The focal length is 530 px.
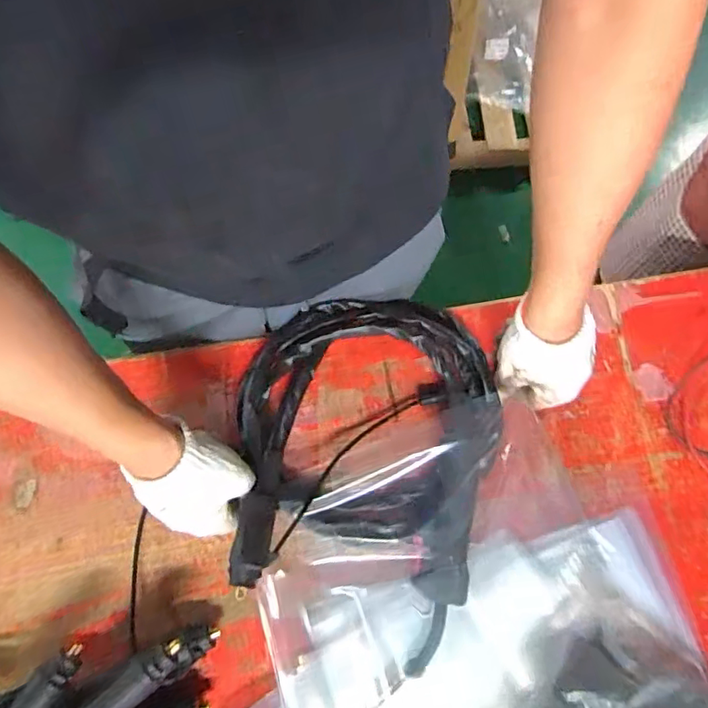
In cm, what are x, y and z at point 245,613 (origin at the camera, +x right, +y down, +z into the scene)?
(-10.8, 25.7, 52.4)

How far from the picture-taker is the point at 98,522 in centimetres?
53.9

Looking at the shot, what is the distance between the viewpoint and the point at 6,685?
1.635 feet

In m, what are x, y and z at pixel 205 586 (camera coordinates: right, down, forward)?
(-0.149, 0.232, 0.527)

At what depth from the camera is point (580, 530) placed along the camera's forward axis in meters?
0.54

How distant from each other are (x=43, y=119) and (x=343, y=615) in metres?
0.47

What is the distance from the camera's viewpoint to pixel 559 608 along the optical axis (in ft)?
1.66

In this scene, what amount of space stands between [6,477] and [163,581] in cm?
20.4

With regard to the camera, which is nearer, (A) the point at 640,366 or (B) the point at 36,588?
(B) the point at 36,588

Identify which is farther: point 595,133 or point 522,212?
point 522,212

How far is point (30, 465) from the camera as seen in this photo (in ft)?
1.83

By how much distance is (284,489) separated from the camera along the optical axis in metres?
0.51

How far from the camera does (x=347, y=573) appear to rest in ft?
1.71

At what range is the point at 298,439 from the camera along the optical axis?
0.56m

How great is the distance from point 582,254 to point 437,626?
0.35m

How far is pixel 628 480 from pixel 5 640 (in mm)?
643

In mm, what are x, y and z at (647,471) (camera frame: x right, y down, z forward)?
(309, 123, 556)

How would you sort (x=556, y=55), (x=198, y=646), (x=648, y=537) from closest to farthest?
(x=556, y=55), (x=198, y=646), (x=648, y=537)

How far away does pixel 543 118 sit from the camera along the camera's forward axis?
1.230 feet

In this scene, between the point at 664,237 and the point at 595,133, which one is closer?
the point at 595,133

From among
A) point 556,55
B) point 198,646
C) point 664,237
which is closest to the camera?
point 556,55

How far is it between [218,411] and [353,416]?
0.14m

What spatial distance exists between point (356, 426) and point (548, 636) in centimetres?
26.9
